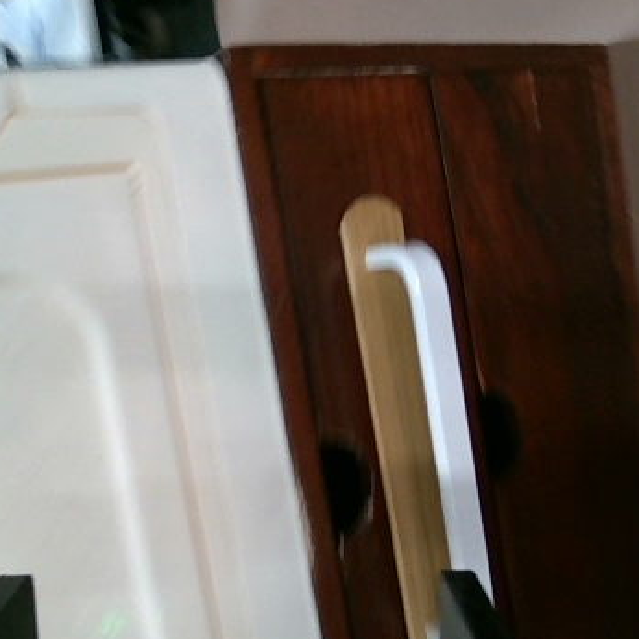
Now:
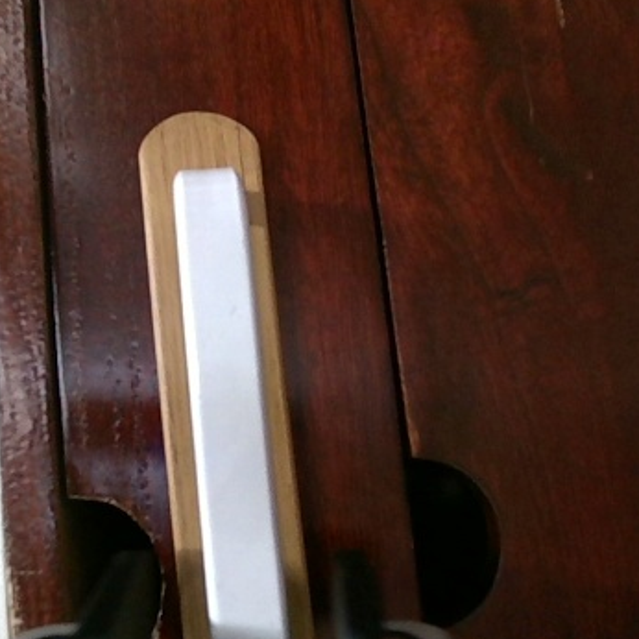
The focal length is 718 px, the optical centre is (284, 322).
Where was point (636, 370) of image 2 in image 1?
[575, 332]
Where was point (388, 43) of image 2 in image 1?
[458, 147]
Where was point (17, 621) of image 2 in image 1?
[301, 521]
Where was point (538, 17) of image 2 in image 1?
[528, 129]
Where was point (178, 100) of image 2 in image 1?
[354, 189]
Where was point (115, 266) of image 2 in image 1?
[330, 300]
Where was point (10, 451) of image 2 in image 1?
[285, 423]
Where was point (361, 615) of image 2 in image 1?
on the gripper
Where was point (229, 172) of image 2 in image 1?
[429, 252]
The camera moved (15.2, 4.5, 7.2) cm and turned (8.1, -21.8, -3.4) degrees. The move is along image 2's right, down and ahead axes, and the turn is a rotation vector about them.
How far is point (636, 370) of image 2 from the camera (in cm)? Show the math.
Match in image 1: (575, 332)
Lens distortion: small
Corrected for the turn = (575, 332) rotated by (-8.1, 21.8, 3.4) degrees = (978, 486)
Disparity in x = 978 - 636 = 342 px
Pixels from centre = 978 - 284 = 694 px
Depth = (focal length × move right - pixels from centre × move ahead) / disparity = (718 × 15.2 - 694 × 7.2) / 342 = (10913.6 - 4996.8) / 342 = 5916.8 / 342 = 17.3 cm
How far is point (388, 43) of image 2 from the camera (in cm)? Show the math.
Match in image 1: (458, 147)
Lens distortion: small
Corrected for the turn = (458, 147) rotated by (-8.1, 21.8, 3.4) degrees = (795, 251)
Disparity in x = 795 - 388 = 407 px
Pixels from centre = 795 - 284 = 511 px
Depth = (focal length × move right - pixels from centre × move ahead) / disparity = (718 × 15.2 - 511 × 7.2) / 407 = (10913.6 - 3679.2) / 407 = 7234.4 / 407 = 17.8 cm
